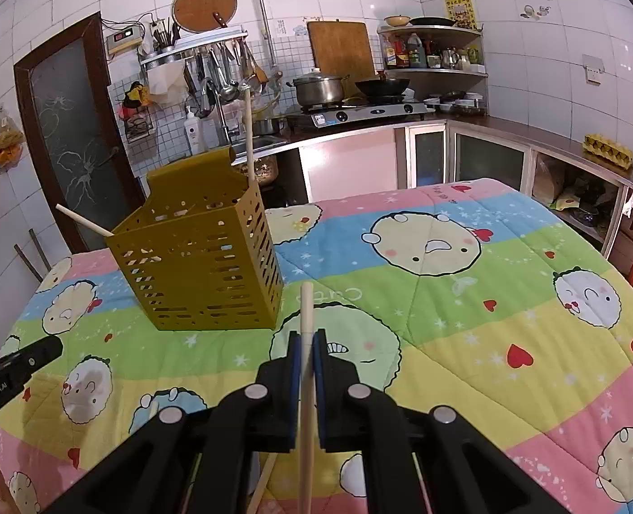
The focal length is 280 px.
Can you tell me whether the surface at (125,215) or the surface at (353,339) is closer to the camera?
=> the surface at (353,339)
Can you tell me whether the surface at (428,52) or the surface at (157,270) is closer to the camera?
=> the surface at (157,270)
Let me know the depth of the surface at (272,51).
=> around 1.26 meters
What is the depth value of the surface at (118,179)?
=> around 1.27 meters
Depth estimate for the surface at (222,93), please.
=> around 1.22 meters
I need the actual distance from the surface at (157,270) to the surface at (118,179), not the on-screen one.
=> around 1.50 meters
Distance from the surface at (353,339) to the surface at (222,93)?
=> around 1.45 meters
